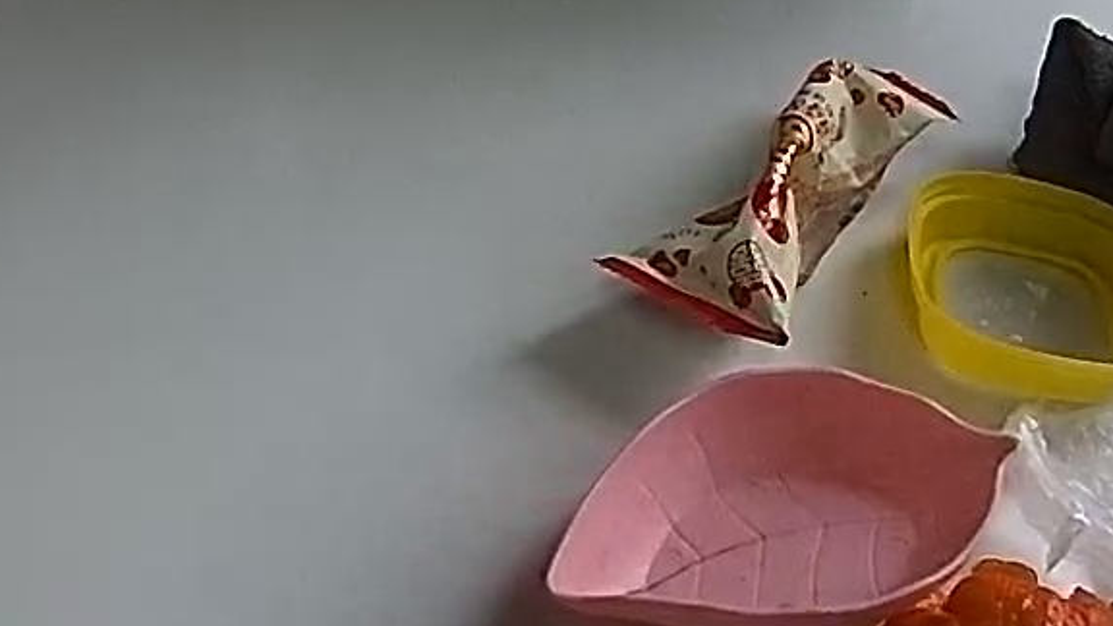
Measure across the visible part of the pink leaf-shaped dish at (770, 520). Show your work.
Physical size ≈ 7.7 cm
Edges: (602, 473), (977, 536)
Apparent size = √((977 − 602)² + (536 − 473)²) = 380 px
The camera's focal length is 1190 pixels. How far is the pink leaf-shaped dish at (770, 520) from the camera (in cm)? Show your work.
Distance from the camera = focal length × physical size ÷ apparent size = 1190 × 7.7 ÷ 380 = 24.1 cm
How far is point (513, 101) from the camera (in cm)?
33.6
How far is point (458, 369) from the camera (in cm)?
27.7
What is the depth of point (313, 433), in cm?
26.4
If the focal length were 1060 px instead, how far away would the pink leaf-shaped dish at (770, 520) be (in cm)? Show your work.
Distance from the camera = focal length × physical size ÷ apparent size = 1060 × 7.7 ÷ 380 = 21.5 cm
